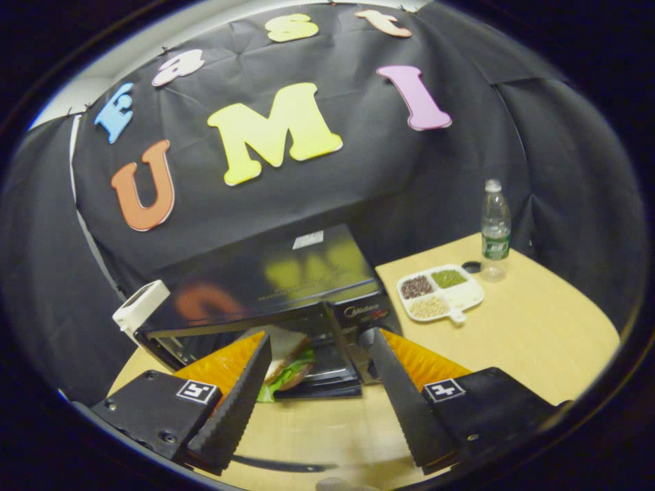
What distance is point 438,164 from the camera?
0.553 metres

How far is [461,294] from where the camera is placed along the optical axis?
13.64 inches

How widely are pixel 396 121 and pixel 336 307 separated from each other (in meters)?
0.601

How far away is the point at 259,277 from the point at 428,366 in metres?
0.243

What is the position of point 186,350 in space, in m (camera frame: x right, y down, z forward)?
(-0.229, 0.195, 0.260)

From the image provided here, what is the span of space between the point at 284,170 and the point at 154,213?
1.554 feet

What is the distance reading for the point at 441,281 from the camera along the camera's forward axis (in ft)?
1.321

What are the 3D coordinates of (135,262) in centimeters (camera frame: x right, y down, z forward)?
(-76.3, 7.4, 61.0)

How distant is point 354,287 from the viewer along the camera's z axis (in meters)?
0.196

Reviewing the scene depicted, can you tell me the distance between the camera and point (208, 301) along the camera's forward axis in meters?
0.253

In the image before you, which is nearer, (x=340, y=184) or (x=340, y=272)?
(x=340, y=272)

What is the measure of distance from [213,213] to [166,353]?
476 millimetres

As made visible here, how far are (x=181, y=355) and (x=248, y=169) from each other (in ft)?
1.759

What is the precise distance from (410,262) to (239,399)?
0.529m

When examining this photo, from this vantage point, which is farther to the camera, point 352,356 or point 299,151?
point 299,151

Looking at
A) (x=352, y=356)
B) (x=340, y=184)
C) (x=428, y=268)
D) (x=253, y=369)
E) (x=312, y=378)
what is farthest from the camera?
(x=340, y=184)

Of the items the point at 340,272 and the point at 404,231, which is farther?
the point at 404,231

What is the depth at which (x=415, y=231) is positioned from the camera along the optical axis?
62.4cm

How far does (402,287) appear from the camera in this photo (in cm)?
43.5

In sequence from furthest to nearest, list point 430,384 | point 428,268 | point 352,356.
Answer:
point 428,268, point 352,356, point 430,384

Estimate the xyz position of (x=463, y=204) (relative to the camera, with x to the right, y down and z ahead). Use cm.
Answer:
(44.2, -15.0, 59.6)

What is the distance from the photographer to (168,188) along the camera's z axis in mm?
531

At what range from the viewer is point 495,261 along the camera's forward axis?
1.099ft
